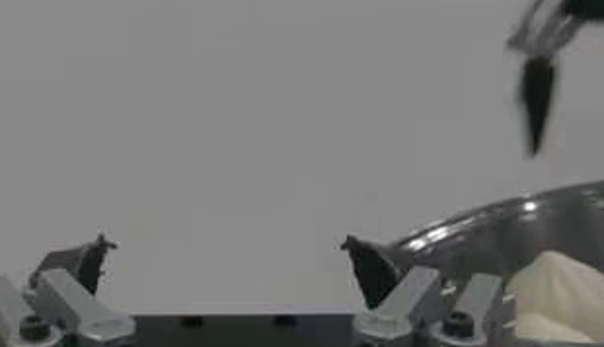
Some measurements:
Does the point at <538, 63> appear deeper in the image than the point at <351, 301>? no
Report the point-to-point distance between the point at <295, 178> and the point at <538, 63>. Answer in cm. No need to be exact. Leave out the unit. 33
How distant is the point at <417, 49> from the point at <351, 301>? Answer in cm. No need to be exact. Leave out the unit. 28
